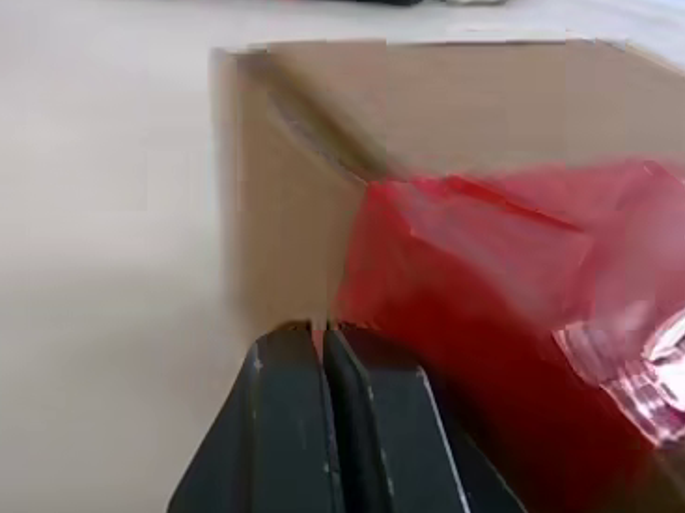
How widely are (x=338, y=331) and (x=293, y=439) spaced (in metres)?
0.03

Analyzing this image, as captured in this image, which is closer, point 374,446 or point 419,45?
point 374,446

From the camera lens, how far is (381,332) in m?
0.09

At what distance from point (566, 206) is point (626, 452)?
0.120 ft

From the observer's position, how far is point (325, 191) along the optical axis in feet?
0.38

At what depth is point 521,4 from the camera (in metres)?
0.39

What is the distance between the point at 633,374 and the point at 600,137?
0.212 feet

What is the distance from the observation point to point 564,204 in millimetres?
96

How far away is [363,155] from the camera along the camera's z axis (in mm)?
111

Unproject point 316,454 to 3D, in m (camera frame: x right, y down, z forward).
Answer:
(-0.002, 0.017, 0.064)

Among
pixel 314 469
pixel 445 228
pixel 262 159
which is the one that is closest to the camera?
pixel 314 469

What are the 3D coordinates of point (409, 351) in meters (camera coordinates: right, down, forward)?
(0.008, 0.011, 0.086)

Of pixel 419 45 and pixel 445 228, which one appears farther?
pixel 419 45

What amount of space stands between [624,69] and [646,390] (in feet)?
0.36

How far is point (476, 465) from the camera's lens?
0.07 metres

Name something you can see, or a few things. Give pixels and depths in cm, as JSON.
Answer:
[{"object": "tape", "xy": [564, 319], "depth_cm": 7.5}]

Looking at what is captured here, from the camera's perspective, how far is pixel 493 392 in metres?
0.08

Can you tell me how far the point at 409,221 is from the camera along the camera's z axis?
91 mm
